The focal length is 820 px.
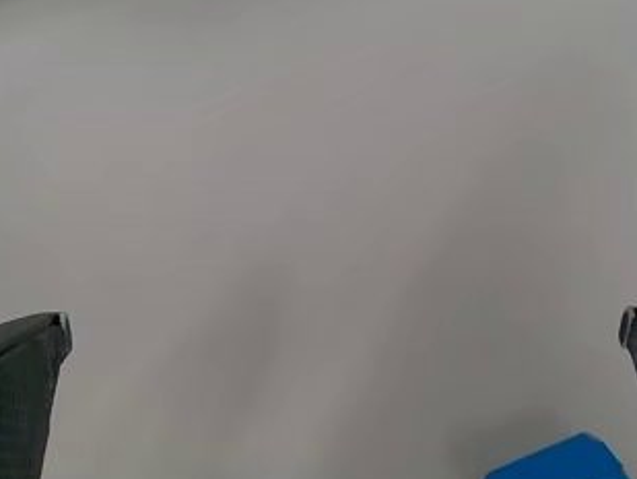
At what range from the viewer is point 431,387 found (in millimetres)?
199

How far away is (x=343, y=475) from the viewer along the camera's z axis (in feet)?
0.595

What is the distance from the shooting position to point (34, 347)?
0.092m

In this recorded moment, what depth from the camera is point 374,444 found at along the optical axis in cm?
18.7

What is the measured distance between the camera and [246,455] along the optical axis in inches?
7.24

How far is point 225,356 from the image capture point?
0.203 m

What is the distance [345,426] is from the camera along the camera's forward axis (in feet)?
0.625

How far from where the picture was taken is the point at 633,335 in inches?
4.09

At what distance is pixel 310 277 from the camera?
8.74 inches
